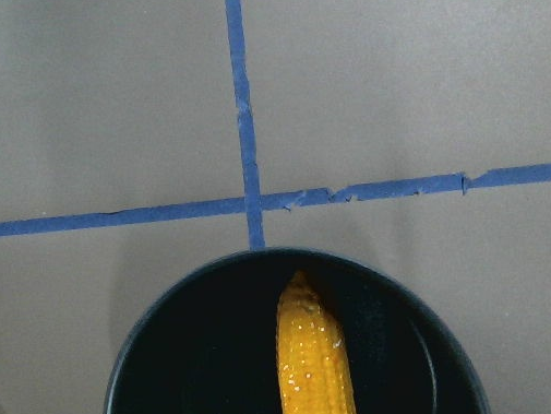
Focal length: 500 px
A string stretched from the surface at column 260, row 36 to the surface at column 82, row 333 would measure 23 cm.
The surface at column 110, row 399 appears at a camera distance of 24 cm.
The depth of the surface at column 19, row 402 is 34 cm.
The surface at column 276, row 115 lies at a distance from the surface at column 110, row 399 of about 19 cm.
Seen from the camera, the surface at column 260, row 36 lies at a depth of 32 cm.
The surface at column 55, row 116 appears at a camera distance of 34 cm.
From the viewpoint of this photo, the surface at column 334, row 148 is 31 cm away.
